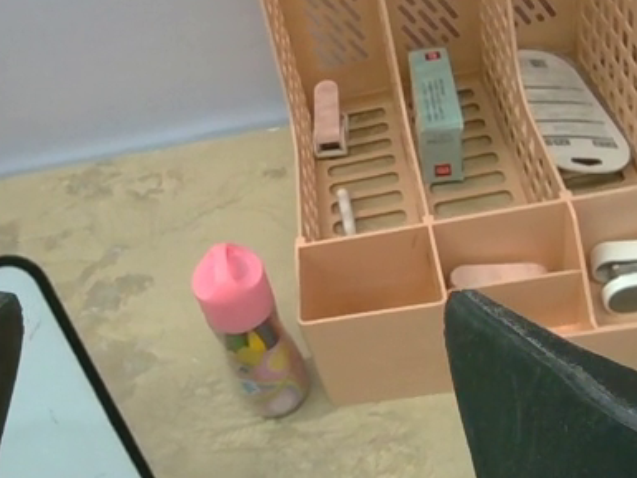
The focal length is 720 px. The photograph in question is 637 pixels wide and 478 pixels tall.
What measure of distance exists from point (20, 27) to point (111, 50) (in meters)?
0.088

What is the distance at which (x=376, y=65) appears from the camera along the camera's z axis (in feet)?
2.133

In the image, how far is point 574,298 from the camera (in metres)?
0.436

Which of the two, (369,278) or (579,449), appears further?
(369,278)

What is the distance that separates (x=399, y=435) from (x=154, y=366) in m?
0.188

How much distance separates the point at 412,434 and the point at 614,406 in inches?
14.48

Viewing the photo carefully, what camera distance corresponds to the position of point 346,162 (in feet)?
2.048

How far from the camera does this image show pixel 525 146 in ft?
1.745

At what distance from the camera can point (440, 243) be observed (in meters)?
0.446

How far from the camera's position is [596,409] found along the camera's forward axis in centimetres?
9.4

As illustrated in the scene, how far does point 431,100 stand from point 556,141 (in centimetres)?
9.7

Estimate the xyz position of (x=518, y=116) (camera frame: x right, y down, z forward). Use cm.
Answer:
(14.2, -8.8, 53.2)

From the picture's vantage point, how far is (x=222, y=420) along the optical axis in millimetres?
478

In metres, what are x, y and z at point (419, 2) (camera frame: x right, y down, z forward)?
(0.083, -0.198, 0.611)

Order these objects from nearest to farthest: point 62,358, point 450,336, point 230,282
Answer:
1. point 450,336
2. point 62,358
3. point 230,282

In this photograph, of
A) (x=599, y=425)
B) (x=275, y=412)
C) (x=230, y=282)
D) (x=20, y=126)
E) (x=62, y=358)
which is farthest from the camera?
(x=20, y=126)

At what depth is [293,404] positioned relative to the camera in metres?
0.462

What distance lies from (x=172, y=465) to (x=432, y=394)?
0.568 feet

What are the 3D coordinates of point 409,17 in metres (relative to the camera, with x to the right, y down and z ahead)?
(0.076, -0.188, 0.620)

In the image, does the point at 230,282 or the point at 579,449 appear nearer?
the point at 579,449

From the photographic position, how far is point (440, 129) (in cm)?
54.9

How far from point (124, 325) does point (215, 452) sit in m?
0.147

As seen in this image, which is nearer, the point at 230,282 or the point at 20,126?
the point at 230,282
